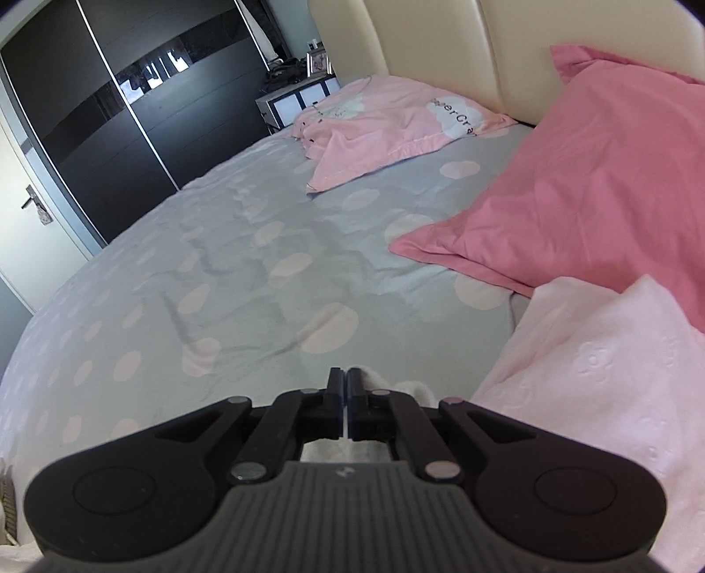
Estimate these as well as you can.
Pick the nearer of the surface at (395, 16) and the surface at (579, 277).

the surface at (579, 277)

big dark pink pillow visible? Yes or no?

yes

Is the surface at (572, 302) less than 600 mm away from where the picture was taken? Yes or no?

yes

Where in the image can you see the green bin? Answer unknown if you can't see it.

unknown

